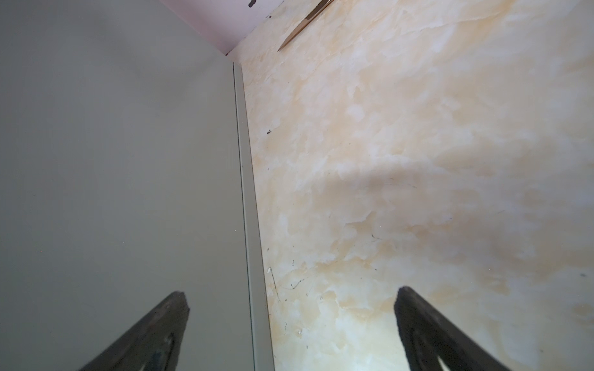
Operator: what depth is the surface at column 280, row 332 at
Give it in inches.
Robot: 8.2 in.
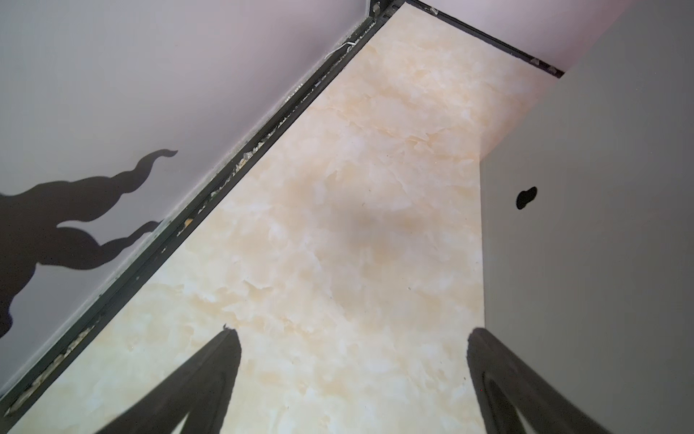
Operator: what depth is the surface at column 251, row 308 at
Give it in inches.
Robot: 8.6 in.
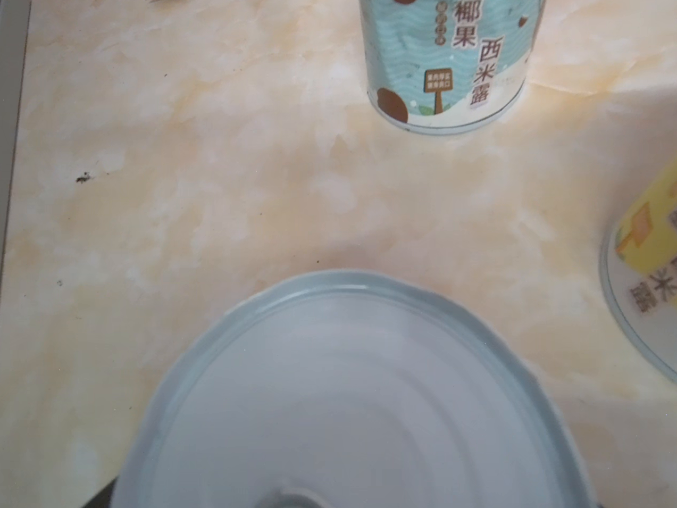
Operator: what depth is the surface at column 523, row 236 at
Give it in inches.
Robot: 5.3 in.
